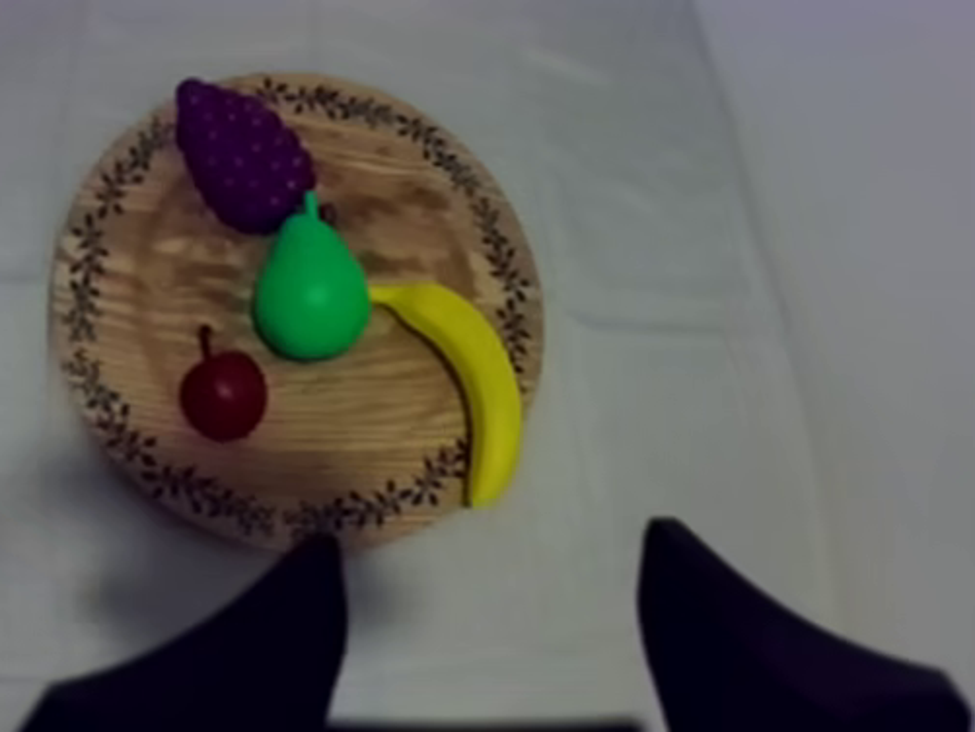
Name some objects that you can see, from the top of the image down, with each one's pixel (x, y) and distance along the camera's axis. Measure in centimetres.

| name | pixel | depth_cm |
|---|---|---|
| purple grape bunch | [244, 160] | 38.3 |
| green pear | [310, 296] | 38.0 |
| yellow banana | [450, 322] | 43.7 |
| red cherry | [222, 396] | 36.1 |
| round wooden plate | [368, 444] | 42.6 |

